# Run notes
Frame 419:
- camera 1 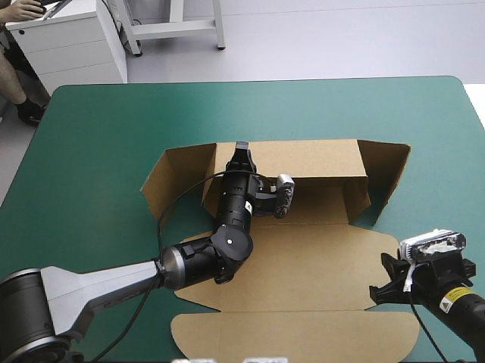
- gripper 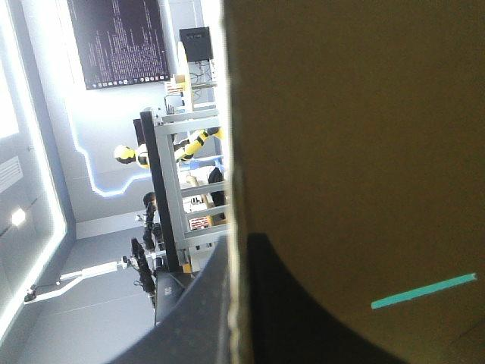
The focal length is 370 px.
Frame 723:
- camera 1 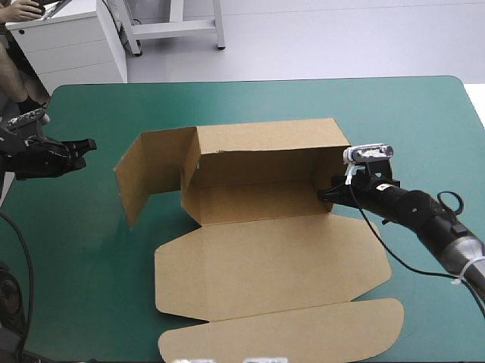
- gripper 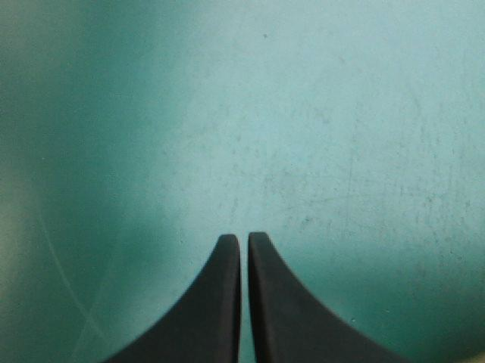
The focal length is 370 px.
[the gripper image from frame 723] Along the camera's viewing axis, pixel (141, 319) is 0.23m out.
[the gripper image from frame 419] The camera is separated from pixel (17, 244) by 3.55m.
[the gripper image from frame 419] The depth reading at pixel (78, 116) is 4.44m.
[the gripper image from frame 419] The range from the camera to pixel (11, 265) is 3.40m.
